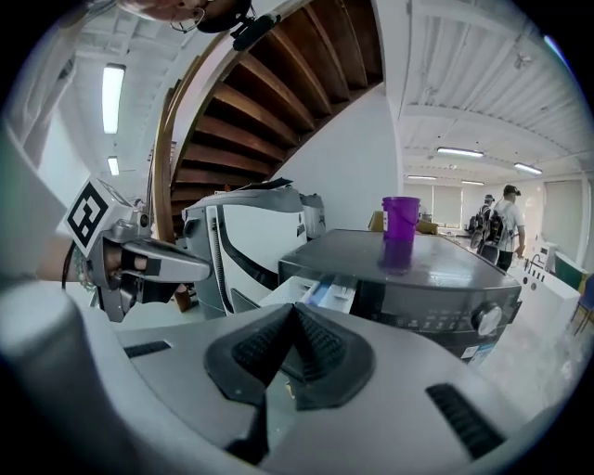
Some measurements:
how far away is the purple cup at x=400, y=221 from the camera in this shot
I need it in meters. Close to 0.494 m.
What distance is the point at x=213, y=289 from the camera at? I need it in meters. Looks like 0.665 m.
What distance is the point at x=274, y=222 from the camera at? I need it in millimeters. Maybe 588 mm.
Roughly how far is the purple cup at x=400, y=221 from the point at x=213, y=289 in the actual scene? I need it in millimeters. Around 960 mm.
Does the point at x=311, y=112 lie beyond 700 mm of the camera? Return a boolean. true
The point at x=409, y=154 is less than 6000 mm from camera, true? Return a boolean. true
